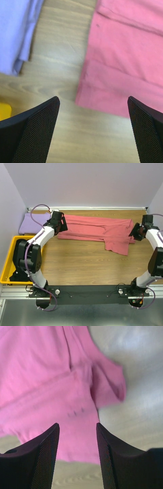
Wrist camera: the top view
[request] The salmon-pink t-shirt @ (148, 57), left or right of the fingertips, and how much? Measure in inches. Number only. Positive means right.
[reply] 3.9
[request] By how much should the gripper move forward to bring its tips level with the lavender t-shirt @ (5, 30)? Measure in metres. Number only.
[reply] 0.103
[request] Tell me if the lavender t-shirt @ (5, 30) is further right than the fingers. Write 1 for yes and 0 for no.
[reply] 0
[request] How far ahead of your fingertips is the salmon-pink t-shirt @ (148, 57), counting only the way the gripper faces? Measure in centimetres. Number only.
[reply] 11.0
